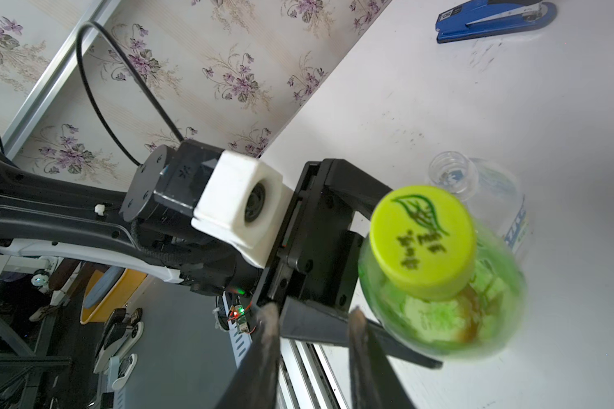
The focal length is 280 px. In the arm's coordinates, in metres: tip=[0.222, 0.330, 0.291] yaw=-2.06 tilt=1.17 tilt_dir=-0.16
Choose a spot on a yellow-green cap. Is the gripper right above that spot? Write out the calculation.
Yellow-green cap: pixel (422, 235)
Spot straight below the gripper: (476, 356)
Error right in the picture ≈ 0.045 m (as if seen from straight overhead; perspective puts the point's pixel left of the landing spot)
Error up in the picture ≈ 0.018 m
Picture right, in the arm's axes = (cos(yaw), sin(yaw)) = (cos(-2.06), sin(-2.06)) = (-0.470, -0.883)
Picture up, in the arm's axes = (-sin(yaw), cos(yaw)) = (0.883, -0.470)
Move = error right × picture right + error up × picture up = 0.045 × (-0.470, -0.883) + 0.018 × (0.883, -0.470) = (-0.005, -0.048) m
Target = tip + move = (0.222, 0.330) + (-0.005, -0.048) = (0.217, 0.282) m
Distance to move = √((-0.005)² + (-0.048)²) = 0.048 m
Lined up (within 0.02 m)? 0.048 ≥ 0.02, so no
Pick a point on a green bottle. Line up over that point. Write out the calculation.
Green bottle: pixel (441, 277)
Spot straight below the gripper: (476, 356)
Error right in the picture ≈ 0.047 m (as if seen from straight overhead; perspective puts the point's pixel left of the landing spot)
Error up in the picture ≈ 0.008 m
Picture right, in the arm's axes = (cos(yaw), sin(yaw)) = (cos(-2.06), sin(-2.06)) = (-0.470, -0.883)
Picture up, in the arm's axes = (-sin(yaw), cos(yaw)) = (0.883, -0.470)
Move = error right × picture right + error up × picture up = 0.047 × (-0.470, -0.883) + 0.008 × (0.883, -0.470) = (-0.015, -0.045) m
Target = tip + move = (0.222, 0.330) + (-0.015, -0.045) = (0.207, 0.285) m
Distance to move = √((-0.015)² + (-0.045)²) = 0.047 m
Already lined up (within 0.02 m)? 0.047 ≥ 0.02, so no
